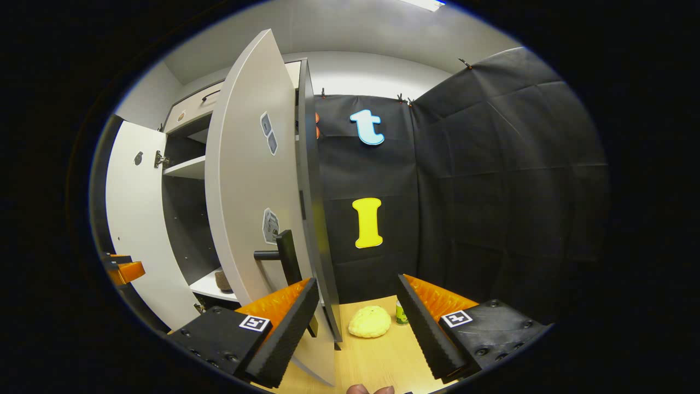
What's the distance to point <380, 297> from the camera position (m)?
1.052 metres or so.

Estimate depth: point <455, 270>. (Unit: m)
0.788 metres from the camera.

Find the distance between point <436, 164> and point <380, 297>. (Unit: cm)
Just about 105.9 centimetres.

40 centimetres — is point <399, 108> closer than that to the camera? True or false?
False

